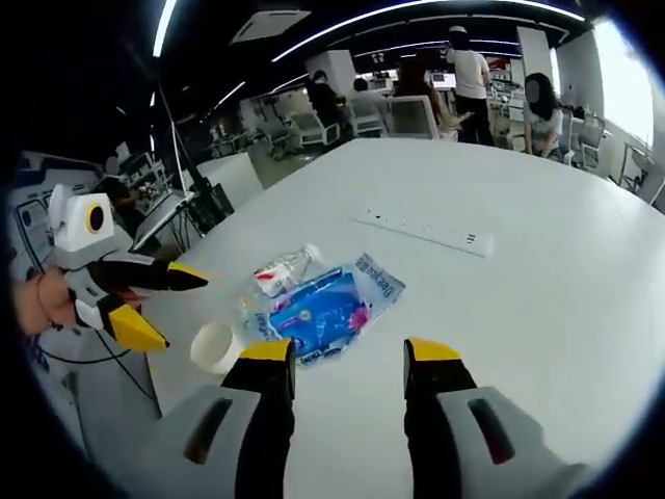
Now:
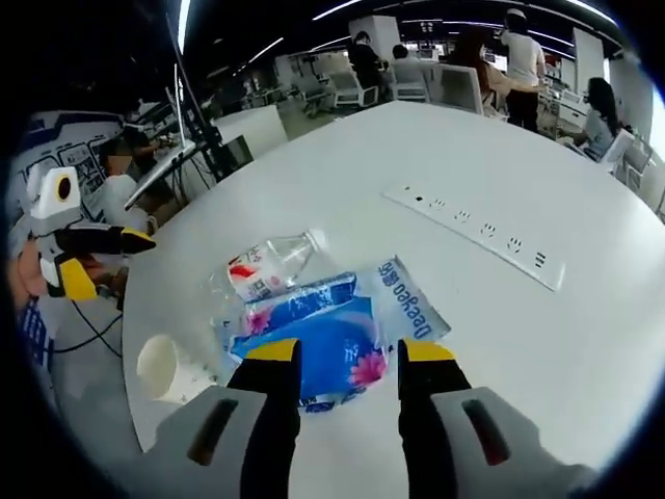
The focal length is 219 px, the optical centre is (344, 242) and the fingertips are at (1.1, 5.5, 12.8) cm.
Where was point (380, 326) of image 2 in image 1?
[361, 292]
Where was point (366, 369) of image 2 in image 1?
[357, 319]
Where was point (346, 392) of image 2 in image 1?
[348, 335]
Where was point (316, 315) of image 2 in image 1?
[320, 290]
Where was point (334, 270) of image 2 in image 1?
[326, 269]
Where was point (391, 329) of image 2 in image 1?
[369, 293]
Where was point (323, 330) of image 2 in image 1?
[325, 298]
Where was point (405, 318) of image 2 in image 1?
[376, 286]
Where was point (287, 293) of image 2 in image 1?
[297, 288]
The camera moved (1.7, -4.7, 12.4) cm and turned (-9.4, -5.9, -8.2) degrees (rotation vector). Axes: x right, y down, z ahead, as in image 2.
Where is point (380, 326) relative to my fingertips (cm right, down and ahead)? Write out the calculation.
In image 1: (361, 292)
Lens distortion: small
With the camera's turn undone = (361, 292) rotated by (9.4, 5.9, 8.2) degrees = (379, 259)
Disparity in y = 259 - 326 = -67 px
Pixels from centre = 259 - 242 = 17 px
Depth = (focal length * move down - pixels from centre * move ahead) / disparity = (219 * (-4.7) - 17 * 12.4) / (-67) = (-1029.3 - 210.8) / (-67) = -1240.1 / (-67) = 18.5 cm
Right of the camera ≈ 3.2 cm
Down from the camera ≈ 7.6 cm
From the fingertips = (right, down, depth) - fingertips = (3.2, 7.6, 18.5) - (1.1, 5.5, 12.8) = (2.1, 2.1, 5.7) cm
Between the fingers? no
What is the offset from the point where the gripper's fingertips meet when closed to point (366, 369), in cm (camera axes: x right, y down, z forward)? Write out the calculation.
In image 1: (357, 319)
Lens distortion: too large to triangulate
Depth by eye ≈ 15.5 cm
Right of the camera ≈ 1.7 cm
Down from the camera ≈ 10.3 cm
From the fingertips = (right, down, depth) - fingertips = (1.7, 10.3, 15.5) - (1.1, 5.5, 12.8) = (0.6, 4.8, 2.7) cm
Between the fingers? no
